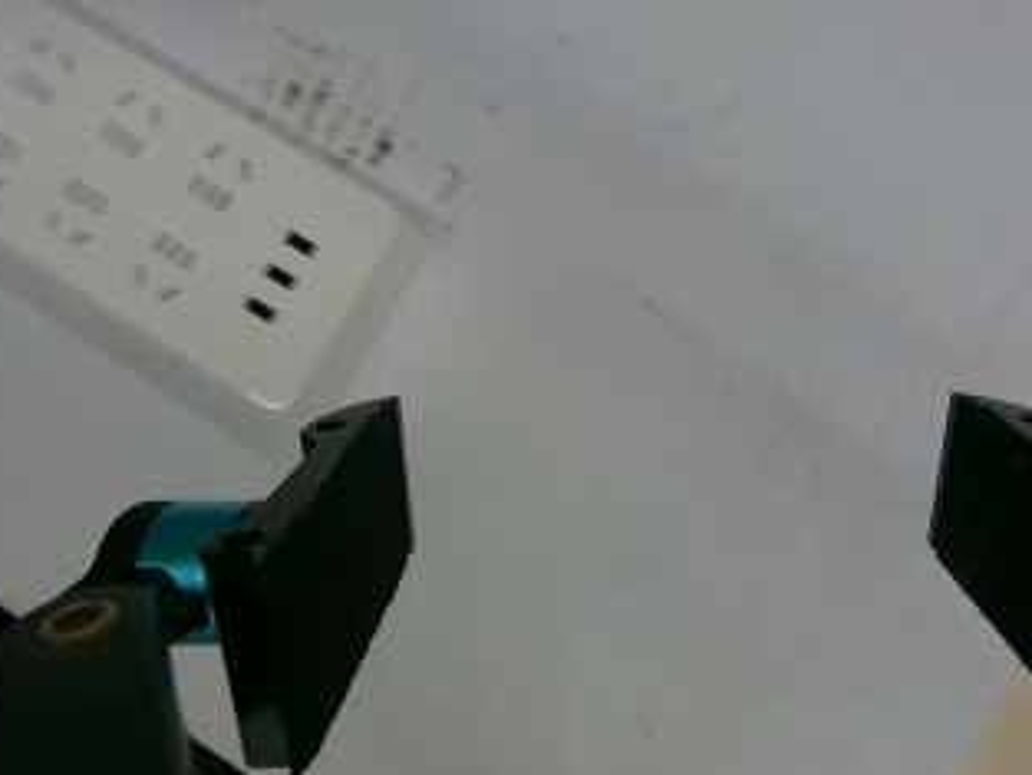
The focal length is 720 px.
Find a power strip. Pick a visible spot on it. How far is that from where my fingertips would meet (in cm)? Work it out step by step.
Where the fingertips would meet: pixel (651, 450), depth ≈ 11.2 cm
Power strip: pixel (146, 212), depth ≈ 26.2 cm
Forward = object depth - fingertip depth = 26.2 - 11.2 = 15.0 cm
Right of the fingertips ≈ -17.4 cm
Down from the fingertips ≈ -7.6 cm
Total distance = √(forward² + right² + down²) = √(15.0² + (-17.4)² + (-7.6)²) = 24.2 cm
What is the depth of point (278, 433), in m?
0.285
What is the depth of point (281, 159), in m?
0.262
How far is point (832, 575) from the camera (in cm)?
26.8
